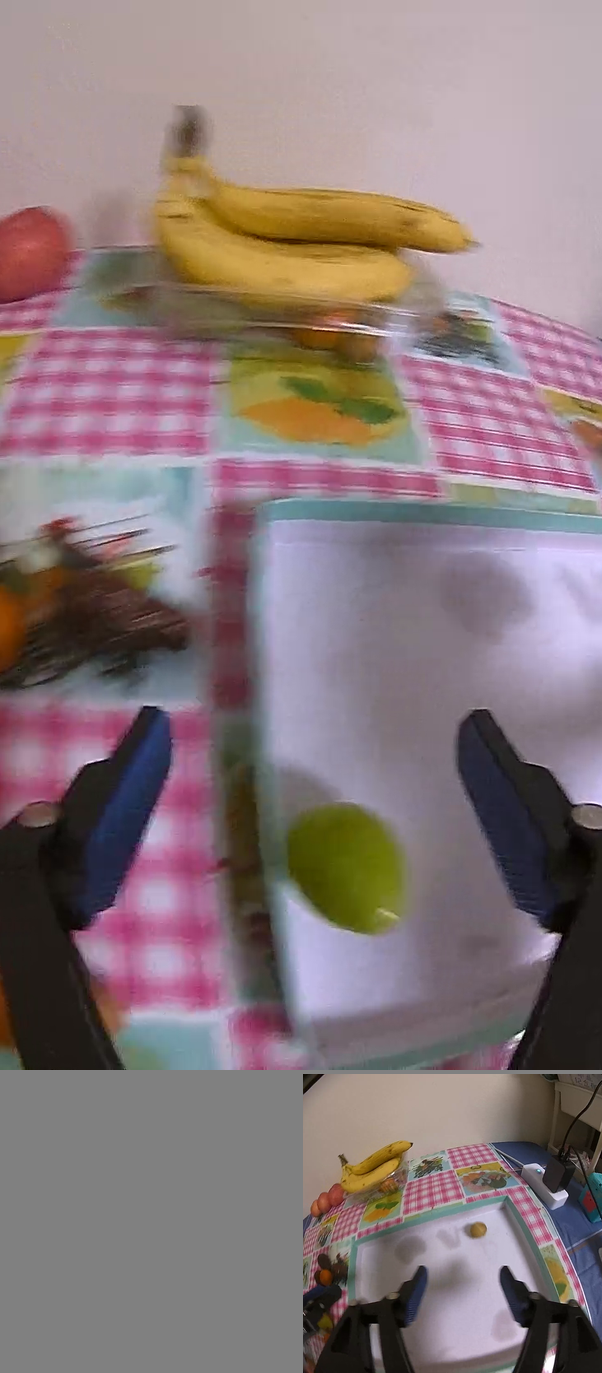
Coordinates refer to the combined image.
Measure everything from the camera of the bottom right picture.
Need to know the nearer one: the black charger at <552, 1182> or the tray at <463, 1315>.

tray

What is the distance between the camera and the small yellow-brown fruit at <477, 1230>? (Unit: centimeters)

20.4

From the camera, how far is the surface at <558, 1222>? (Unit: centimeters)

20.2

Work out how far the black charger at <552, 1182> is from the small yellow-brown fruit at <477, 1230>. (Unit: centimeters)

16.7

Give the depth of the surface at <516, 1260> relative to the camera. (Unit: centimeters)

18.0

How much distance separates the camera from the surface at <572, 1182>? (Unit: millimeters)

259

